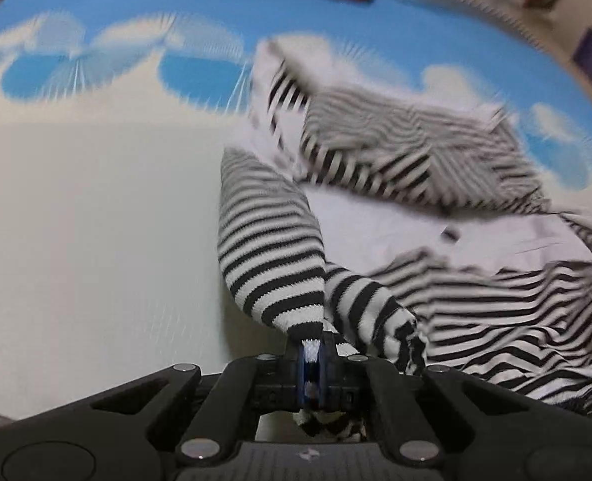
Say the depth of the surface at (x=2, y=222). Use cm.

It's about 29.0 cm away.

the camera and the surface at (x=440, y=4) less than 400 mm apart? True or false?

False.

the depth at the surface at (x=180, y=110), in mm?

About 431 mm.

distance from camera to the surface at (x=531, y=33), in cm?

Looks like 117.2 cm.

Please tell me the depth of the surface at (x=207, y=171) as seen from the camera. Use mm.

Around 375 mm.

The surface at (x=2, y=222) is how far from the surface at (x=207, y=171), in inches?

I'd say 9.1 in.

